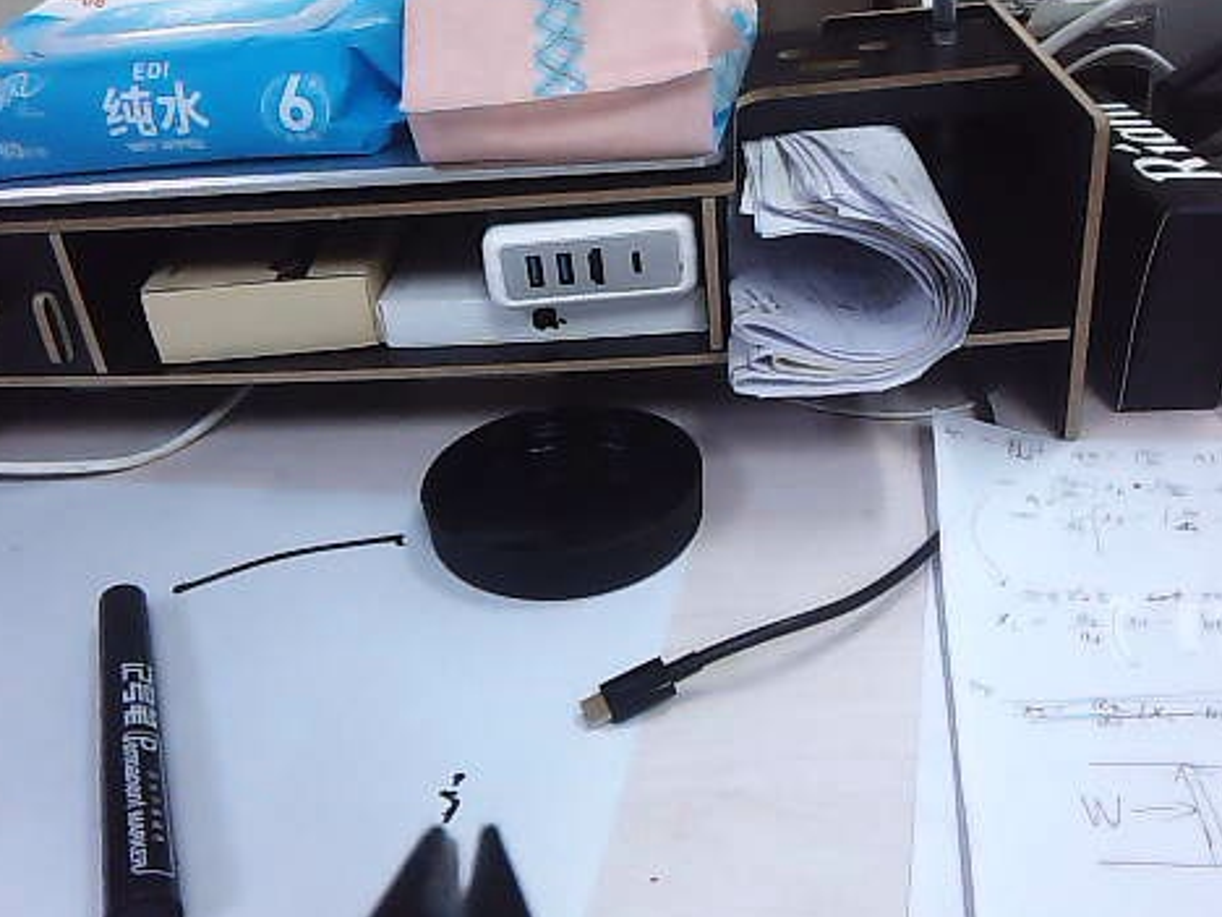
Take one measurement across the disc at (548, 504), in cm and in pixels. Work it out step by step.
Physical size ≈ 9.8 cm
Endpoints: (421, 504), (701, 504)
Apparent size = 701 - 421 = 280 px
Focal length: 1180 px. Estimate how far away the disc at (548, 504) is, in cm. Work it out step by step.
Distance from the camera = focal length * physical size / apparent size = 1180 * 9.8 / 280 = 41.3 cm
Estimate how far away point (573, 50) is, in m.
0.396
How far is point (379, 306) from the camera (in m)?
0.460
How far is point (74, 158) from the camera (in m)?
0.437
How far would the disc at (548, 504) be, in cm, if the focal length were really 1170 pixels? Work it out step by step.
Distance from the camera = focal length * physical size / apparent size = 1170 * 9.8 / 280 = 41.0 cm
